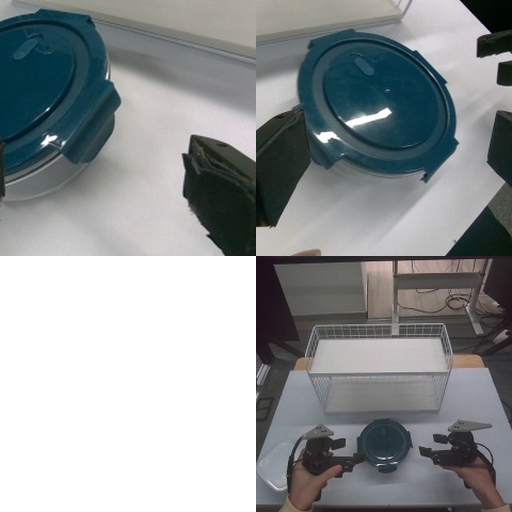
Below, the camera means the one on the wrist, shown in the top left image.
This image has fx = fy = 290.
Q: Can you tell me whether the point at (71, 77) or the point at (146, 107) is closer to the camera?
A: The point at (71, 77)
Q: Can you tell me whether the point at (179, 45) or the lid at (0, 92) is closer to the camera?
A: The lid at (0, 92)
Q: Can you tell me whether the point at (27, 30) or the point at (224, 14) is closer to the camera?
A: The point at (27, 30)
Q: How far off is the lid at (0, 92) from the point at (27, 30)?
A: About 6.1 centimetres
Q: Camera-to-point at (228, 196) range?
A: About 8.4 centimetres
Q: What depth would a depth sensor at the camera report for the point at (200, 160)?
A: About 9.8 centimetres
